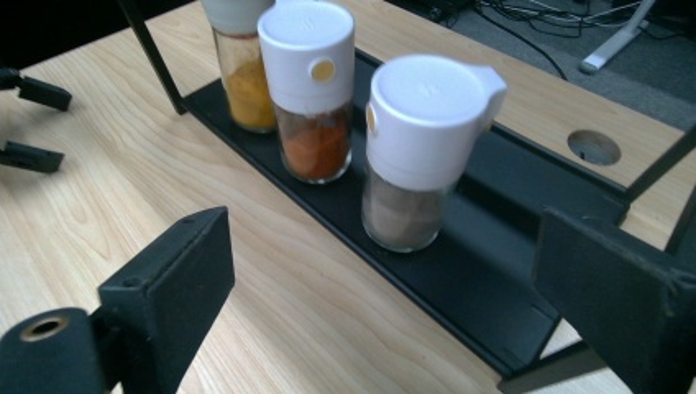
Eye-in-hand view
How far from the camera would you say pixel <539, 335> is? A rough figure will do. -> I'd say 233 mm.
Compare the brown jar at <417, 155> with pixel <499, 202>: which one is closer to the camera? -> Looks like the brown jar at <417, 155>.
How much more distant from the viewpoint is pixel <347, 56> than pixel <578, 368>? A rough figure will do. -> I'd say 66 mm.
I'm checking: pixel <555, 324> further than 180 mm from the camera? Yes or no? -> yes
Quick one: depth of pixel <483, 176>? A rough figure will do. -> Roughly 314 mm.
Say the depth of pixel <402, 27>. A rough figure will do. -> Around 487 mm.
